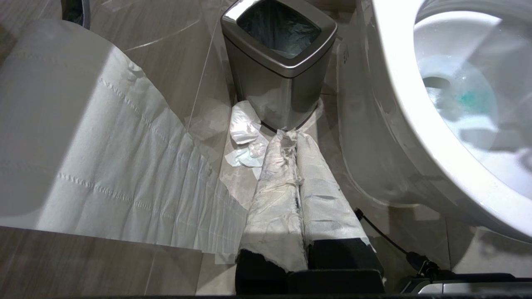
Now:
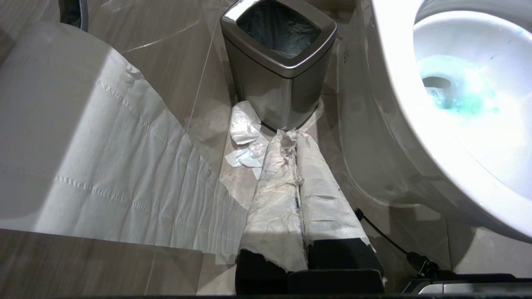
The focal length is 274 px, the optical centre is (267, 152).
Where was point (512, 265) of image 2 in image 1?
[511, 264]
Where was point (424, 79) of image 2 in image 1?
[424, 78]
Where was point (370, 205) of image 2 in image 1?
[370, 205]
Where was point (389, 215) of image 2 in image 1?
[389, 215]
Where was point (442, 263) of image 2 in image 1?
[441, 263]
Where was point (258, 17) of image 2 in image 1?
[258, 17]
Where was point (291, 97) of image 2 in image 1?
[291, 97]
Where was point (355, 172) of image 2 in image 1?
[355, 172]
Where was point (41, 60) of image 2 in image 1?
[43, 57]
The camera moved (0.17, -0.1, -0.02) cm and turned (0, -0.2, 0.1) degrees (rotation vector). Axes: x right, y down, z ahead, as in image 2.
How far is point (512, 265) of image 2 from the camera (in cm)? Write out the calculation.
Same point in image 1: (511, 264)
Lens distortion: small
With the camera's turn undone = (511, 264) rotated by (0, 0.2, -0.1) degrees = (513, 264)
Disparity in x = 513 - 512 = 1 px, too small to triangulate
Depth by eye ≈ 65.0 cm
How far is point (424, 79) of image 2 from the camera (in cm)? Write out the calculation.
Same point in image 1: (424, 78)
Lens distortion: small
With the camera's turn undone = (424, 78) rotated by (0, 0.2, -0.1) degrees = (425, 78)
Disparity in x = 425 - 424 = 1 px, too small to triangulate
Depth by eye ≈ 56.6 cm
